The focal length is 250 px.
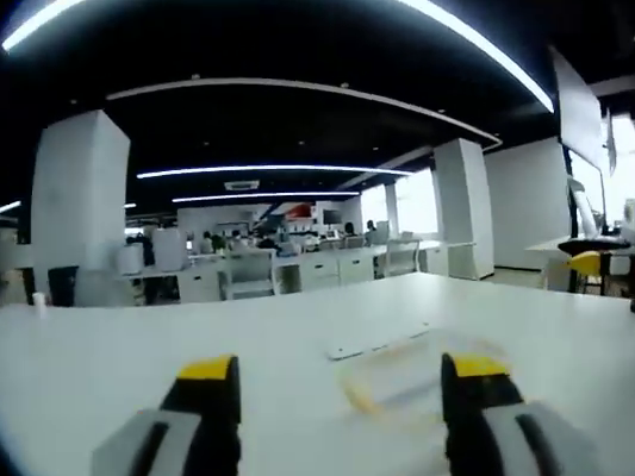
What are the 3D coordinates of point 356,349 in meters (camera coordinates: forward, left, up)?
(0.467, -0.076, -0.225)

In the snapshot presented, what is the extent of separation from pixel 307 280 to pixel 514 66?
130.61 inches

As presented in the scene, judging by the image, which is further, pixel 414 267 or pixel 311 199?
pixel 311 199

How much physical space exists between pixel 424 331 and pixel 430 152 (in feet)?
17.92

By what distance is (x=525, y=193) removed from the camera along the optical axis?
352.1 cm

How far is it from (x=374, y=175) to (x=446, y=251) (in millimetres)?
3262

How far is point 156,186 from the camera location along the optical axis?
506.0 cm

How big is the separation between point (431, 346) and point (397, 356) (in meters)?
0.08

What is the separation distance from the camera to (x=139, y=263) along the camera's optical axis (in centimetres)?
212.5

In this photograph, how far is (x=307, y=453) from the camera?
19.8 cm

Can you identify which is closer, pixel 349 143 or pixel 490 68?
pixel 490 68

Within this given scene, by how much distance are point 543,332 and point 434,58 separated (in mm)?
2957

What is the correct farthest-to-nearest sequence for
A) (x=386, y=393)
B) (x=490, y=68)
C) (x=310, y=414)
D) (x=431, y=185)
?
(x=431, y=185) > (x=490, y=68) > (x=386, y=393) > (x=310, y=414)

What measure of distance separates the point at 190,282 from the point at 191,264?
10.30 inches

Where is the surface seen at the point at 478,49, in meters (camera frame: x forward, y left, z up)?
(1.629, -1.609, 1.994)

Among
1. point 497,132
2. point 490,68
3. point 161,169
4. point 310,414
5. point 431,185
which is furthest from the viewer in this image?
point 431,185

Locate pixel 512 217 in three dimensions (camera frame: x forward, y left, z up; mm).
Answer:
(3836, -3831, 435)

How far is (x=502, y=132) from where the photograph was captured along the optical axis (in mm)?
3618

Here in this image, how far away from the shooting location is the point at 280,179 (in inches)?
225.30

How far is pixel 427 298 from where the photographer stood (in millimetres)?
776

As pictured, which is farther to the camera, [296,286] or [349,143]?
[349,143]

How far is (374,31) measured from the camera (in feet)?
5.78

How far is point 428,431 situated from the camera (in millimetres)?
205
